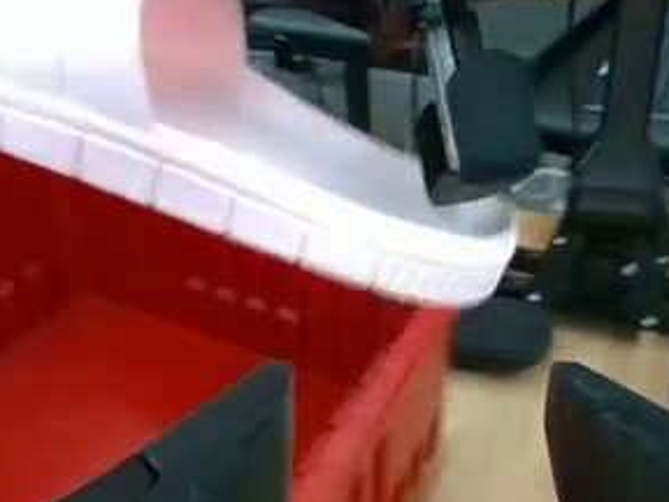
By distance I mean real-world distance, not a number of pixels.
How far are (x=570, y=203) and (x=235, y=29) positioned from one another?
0.48m

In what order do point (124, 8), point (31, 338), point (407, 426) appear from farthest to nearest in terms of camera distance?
1. point (31, 338)
2. point (407, 426)
3. point (124, 8)

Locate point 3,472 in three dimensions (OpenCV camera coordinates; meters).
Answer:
(-0.261, 0.175, 0.594)

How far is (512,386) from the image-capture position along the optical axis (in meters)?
0.66

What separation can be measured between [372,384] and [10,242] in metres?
0.44

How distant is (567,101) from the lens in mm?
1011

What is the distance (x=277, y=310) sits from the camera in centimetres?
65.3

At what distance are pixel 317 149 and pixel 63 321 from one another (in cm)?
55.7

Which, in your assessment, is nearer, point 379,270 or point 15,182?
point 379,270

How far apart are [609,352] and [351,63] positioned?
65.7 cm

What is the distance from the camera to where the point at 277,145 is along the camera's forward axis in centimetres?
25.7

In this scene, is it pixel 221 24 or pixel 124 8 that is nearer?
pixel 124 8

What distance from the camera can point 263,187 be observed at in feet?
0.72

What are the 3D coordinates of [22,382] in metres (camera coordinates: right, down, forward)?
(-0.280, 0.118, 0.676)

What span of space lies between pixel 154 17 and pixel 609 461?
214 mm

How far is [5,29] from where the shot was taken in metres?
0.21

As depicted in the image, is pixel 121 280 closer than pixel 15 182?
No

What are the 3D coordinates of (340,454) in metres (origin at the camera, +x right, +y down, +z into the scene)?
(0.003, 0.095, 0.348)

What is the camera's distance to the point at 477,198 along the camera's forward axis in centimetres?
24.1

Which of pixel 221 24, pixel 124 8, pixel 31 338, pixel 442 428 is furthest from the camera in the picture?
pixel 31 338

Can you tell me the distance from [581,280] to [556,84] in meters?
0.42

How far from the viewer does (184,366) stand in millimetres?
692

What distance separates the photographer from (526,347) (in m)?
0.67
